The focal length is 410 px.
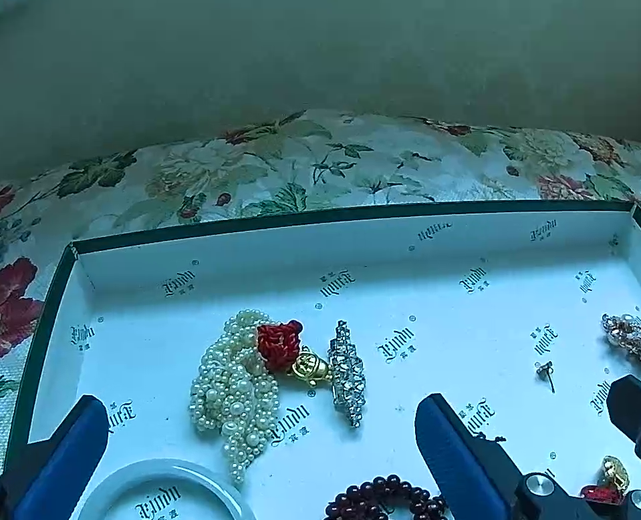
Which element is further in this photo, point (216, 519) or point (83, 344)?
point (83, 344)

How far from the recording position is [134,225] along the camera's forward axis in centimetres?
25.2

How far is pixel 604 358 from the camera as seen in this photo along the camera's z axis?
0.563ft

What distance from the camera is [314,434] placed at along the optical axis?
148 mm

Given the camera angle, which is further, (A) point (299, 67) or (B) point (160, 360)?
(A) point (299, 67)

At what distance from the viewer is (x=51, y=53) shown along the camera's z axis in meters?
0.280

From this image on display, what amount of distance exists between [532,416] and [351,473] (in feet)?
0.273

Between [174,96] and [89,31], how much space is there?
0.342 ft

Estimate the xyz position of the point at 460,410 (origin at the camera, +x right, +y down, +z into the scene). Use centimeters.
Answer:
(5.9, 6.0, 15.6)

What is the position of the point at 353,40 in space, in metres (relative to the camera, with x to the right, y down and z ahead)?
(0.037, -0.208, 0.351)

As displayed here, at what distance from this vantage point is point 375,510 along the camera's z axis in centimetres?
12.0

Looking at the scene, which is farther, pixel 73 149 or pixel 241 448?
pixel 73 149

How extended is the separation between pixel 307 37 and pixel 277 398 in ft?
1.048

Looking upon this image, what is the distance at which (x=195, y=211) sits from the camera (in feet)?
0.816

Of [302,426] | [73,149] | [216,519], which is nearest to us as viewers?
[216,519]

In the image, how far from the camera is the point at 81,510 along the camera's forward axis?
0.367 ft

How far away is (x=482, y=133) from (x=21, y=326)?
15.24 inches

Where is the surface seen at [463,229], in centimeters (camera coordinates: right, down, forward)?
(7.3, -1.6, 20.1)

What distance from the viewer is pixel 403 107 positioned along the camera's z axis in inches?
16.02

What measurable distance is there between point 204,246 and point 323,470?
110 millimetres

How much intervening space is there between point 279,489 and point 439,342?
0.094 m

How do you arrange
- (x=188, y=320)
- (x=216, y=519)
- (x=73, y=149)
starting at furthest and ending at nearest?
(x=73, y=149) > (x=188, y=320) > (x=216, y=519)

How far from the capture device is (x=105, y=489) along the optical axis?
11.9 cm
